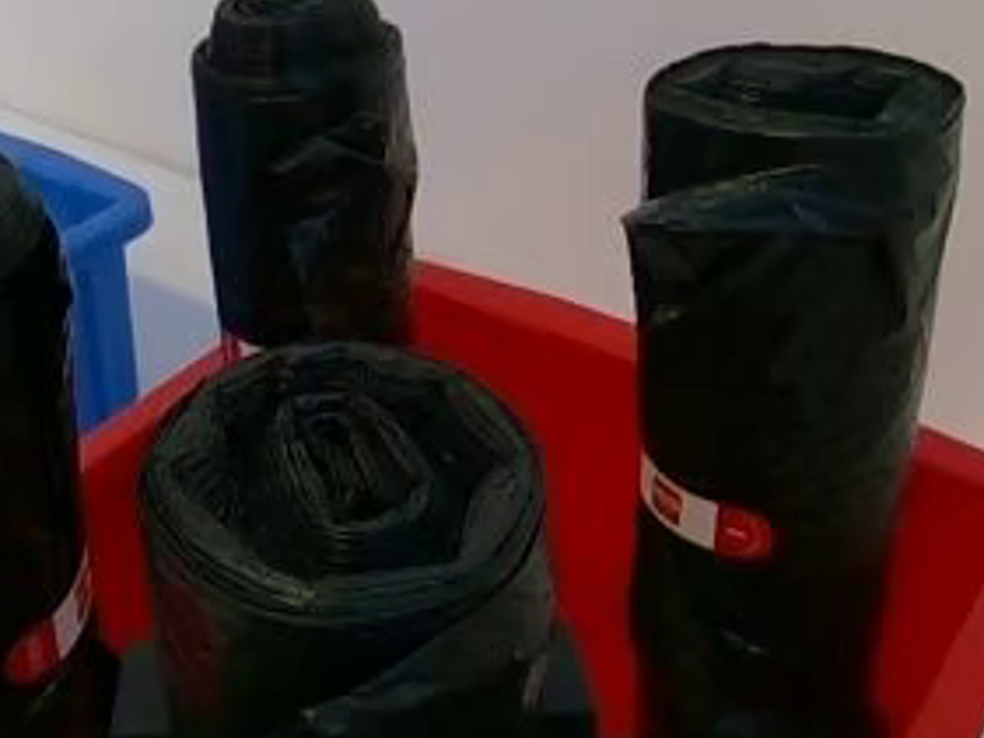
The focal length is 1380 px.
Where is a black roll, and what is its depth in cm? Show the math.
Pixel: (341, 494)
Endpoints: (166, 672), (546, 639)
Size in the image = √((546 − 166)² + (672 − 639)²) = 381 px
Actual size ≈ 3.7 cm
Depth = focal length × actual size / size in the image = 1380 × 3.7 / 381 = 13.4 cm
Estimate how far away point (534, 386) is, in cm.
33.8
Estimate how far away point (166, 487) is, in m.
0.14
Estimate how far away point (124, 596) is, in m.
0.30
